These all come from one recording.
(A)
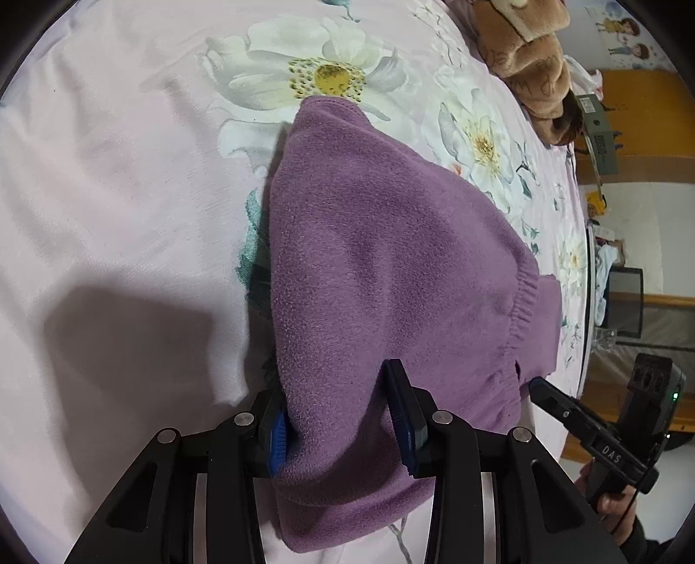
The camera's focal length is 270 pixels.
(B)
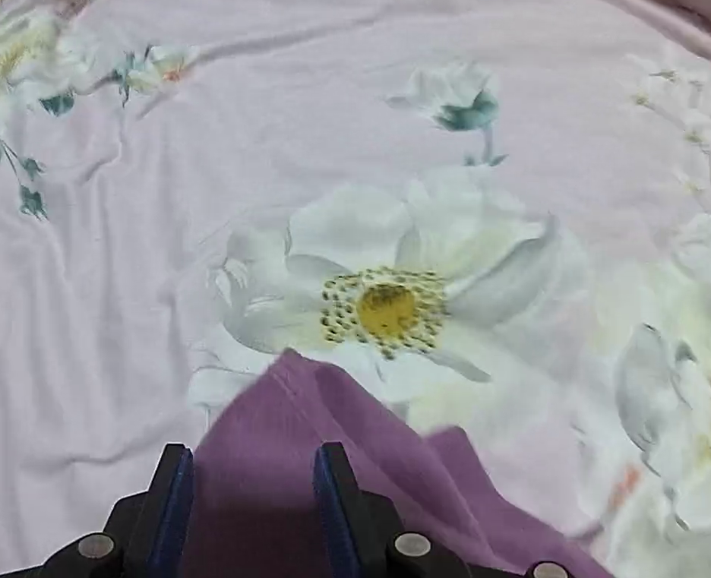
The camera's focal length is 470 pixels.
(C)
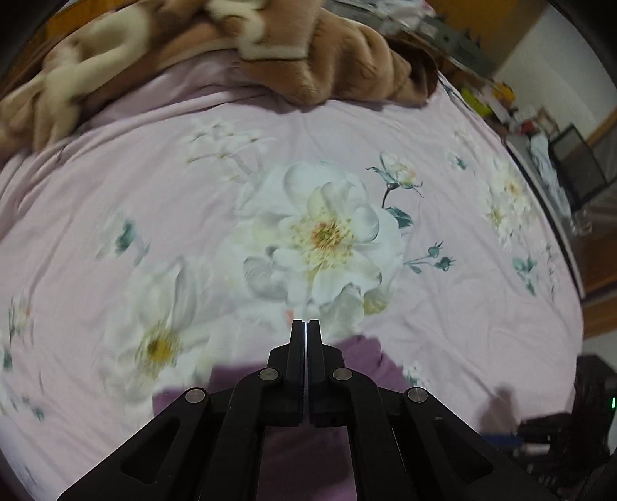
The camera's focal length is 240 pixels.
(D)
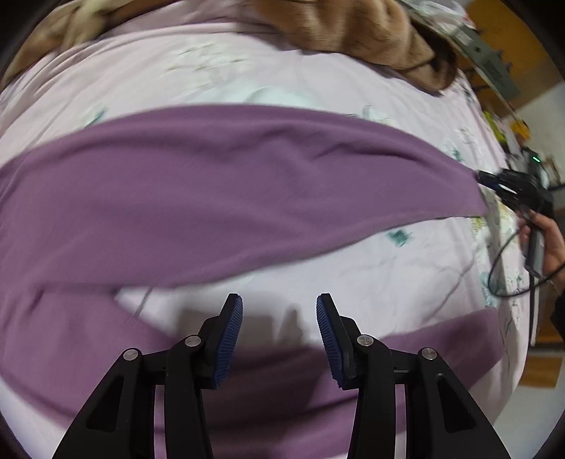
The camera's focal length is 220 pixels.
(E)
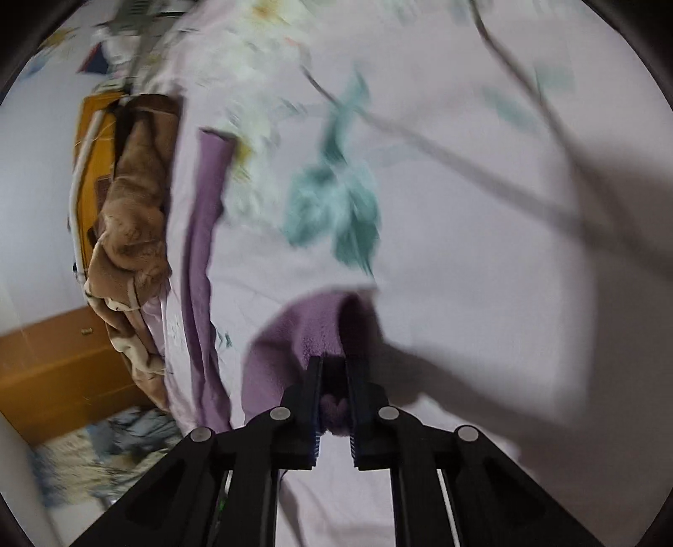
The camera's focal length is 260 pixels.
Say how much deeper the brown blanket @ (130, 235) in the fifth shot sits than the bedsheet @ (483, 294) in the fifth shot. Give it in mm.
281
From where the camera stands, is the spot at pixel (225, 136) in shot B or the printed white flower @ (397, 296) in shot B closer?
printed white flower @ (397, 296) in shot B
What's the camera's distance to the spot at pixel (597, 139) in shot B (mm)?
229
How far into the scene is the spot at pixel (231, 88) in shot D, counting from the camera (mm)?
203
